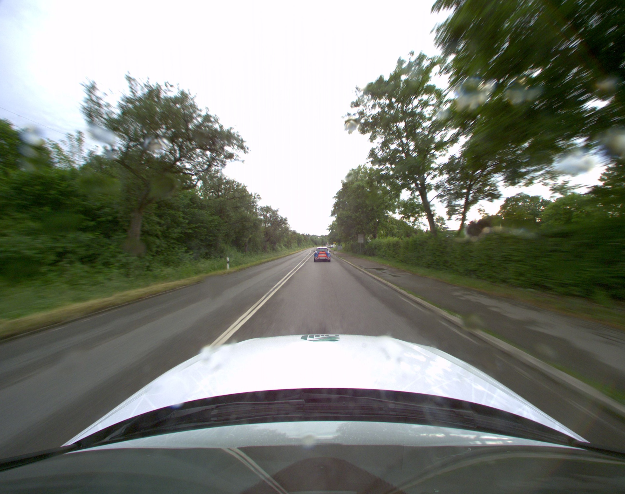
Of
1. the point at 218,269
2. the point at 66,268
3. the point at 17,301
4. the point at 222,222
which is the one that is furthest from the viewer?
the point at 222,222

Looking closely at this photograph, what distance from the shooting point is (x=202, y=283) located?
422 inches

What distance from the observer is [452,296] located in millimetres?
6446

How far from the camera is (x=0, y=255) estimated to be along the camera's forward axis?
8.25 m

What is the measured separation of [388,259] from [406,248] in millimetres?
2423

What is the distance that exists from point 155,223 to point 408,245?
56.2ft

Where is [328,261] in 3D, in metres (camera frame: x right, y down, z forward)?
(1.16, 1.54, 22.94)

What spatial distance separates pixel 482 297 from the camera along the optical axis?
6208 millimetres

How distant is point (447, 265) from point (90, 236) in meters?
17.0

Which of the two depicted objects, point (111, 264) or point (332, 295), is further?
point (111, 264)

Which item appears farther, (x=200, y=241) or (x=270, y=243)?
(x=270, y=243)

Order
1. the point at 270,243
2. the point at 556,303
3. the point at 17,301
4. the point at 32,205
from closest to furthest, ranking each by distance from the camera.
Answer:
the point at 556,303
the point at 17,301
the point at 32,205
the point at 270,243

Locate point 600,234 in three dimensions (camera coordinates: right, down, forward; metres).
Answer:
(6.36, -0.26, 5.24)

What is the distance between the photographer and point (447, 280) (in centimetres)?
904

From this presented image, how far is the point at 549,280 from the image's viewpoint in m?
6.45

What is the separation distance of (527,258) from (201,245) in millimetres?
20745

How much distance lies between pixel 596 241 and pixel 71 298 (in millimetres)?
14564

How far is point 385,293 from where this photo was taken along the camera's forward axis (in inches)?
284

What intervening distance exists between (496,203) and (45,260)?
68.5 ft

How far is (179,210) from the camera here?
63.7 ft

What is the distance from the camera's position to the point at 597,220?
5197mm

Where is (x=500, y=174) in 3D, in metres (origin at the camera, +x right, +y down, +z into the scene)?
(6.76, -2.58, 8.61)

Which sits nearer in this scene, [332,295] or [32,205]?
[332,295]
